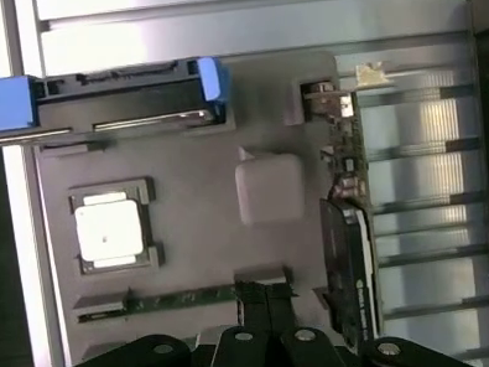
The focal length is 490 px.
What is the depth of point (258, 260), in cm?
34.7
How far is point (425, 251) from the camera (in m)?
0.364
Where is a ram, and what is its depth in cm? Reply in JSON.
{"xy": [172, 299], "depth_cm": 33.8}
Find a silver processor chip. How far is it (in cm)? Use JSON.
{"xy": [109, 229], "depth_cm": 33.0}
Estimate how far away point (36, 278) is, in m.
0.350
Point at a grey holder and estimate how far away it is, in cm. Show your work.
Location: (269, 189)
Endpoints: (269, 151), (269, 223)
Size in the image = 223 - 151 = 72 px
True size: about 3.1 cm
Distance = focal length * true size / size in the image = 490 * 3.1 / 72 = 21.1 cm
